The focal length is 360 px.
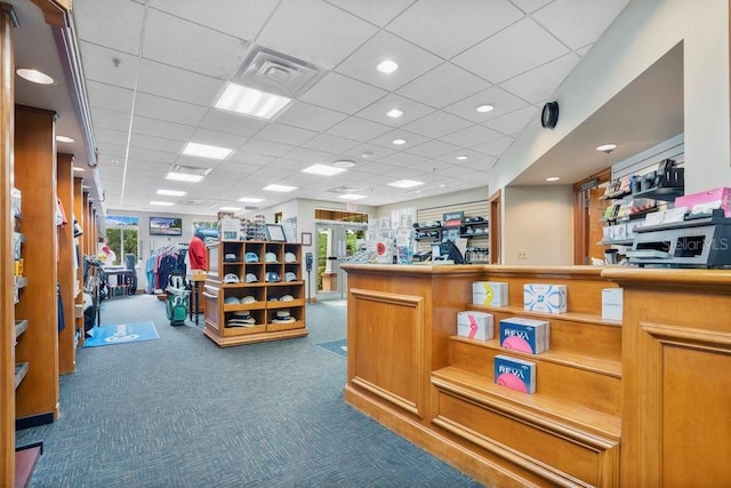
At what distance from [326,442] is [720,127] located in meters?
2.82

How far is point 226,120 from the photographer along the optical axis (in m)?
4.46

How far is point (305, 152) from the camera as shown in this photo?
5.88 metres

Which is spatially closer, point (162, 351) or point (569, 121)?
point (569, 121)

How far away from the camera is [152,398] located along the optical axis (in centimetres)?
332

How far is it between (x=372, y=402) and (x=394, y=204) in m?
9.30

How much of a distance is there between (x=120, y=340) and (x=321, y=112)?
4628 millimetres

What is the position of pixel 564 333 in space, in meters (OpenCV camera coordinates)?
(1.16, 0.52, 2.12)

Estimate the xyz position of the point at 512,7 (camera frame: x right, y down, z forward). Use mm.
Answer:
(987, -1590, 2453)

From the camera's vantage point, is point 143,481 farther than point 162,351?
No

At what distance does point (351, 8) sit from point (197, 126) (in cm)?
297

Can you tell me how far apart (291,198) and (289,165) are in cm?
379

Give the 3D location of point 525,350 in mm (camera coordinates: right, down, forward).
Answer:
(936, 620, 2129)

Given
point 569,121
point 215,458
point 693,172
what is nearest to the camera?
point 693,172

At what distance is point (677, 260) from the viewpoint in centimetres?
139

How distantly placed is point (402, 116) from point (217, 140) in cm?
269

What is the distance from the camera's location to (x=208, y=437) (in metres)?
2.59

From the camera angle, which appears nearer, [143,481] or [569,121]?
[143,481]

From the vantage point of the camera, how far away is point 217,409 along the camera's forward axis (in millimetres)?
3062

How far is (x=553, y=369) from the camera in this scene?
6.64ft

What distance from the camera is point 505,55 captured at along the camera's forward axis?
9.98ft

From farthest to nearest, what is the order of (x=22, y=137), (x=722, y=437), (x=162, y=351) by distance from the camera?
(x=162, y=351)
(x=22, y=137)
(x=722, y=437)

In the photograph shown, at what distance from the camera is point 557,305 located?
2174 mm
